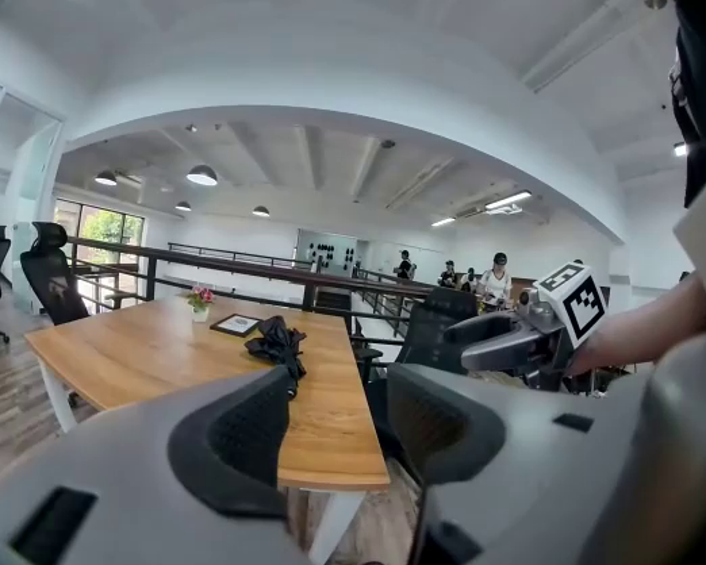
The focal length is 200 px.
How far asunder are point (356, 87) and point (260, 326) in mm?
1706

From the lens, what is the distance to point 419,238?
5402 mm

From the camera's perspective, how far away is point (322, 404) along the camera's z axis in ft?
1.451

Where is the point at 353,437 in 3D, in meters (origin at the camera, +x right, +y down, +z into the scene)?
(0.006, 0.309, 0.358)

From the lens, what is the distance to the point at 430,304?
1.330 m

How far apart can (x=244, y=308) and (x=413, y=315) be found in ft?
3.462

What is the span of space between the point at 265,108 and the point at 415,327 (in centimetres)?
189.9

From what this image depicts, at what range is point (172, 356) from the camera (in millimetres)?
439

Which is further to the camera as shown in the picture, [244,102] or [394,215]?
[394,215]

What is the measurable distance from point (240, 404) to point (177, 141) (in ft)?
18.060

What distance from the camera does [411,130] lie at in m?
1.274

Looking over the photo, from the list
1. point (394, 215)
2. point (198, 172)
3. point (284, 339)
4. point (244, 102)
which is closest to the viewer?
point (284, 339)

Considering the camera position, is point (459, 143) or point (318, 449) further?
point (459, 143)

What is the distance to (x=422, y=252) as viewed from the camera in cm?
548.3

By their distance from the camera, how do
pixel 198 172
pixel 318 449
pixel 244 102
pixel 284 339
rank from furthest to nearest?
1. pixel 198 172
2. pixel 244 102
3. pixel 284 339
4. pixel 318 449

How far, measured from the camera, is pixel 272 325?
1.884 feet

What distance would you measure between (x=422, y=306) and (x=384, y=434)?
2.785 ft

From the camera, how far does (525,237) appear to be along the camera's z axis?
4.043 meters

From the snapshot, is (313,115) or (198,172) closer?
(313,115)

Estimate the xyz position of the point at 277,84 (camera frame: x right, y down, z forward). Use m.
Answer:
(-0.533, -1.470, 1.055)

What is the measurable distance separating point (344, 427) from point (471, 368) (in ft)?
1.022

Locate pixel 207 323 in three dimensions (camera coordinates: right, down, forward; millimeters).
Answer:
(-586, 178, 711)

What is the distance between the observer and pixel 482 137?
131.6cm
